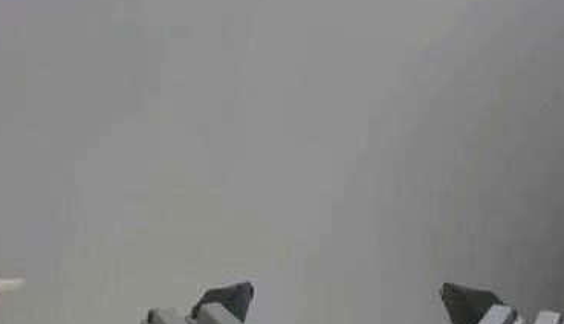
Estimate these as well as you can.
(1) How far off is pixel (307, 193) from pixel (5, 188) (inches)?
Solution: roughly 15.4 in
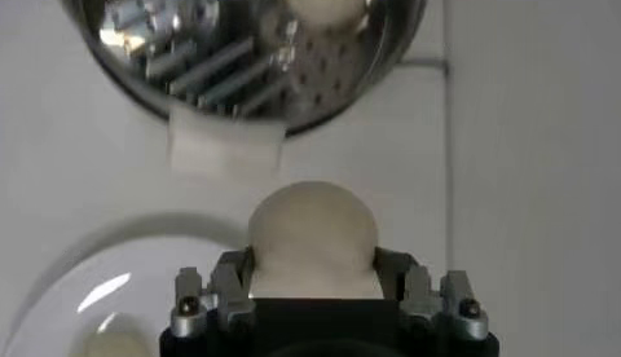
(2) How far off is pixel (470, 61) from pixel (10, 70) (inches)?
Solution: roughly 22.4 in
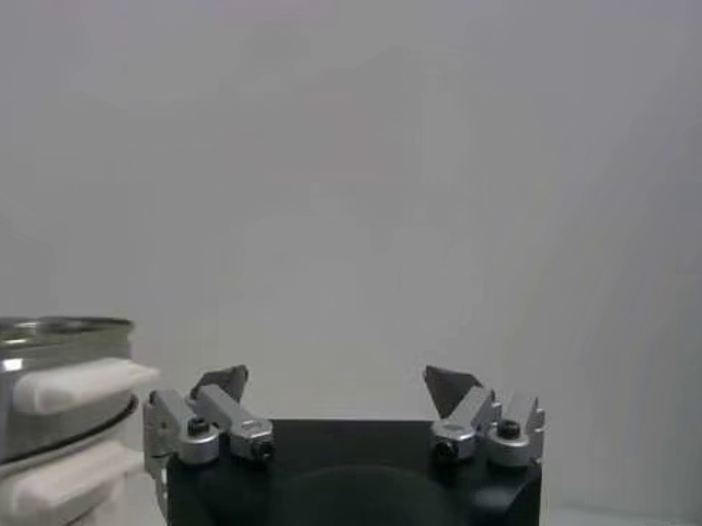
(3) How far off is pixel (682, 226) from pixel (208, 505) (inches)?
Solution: roughly 22.9 in
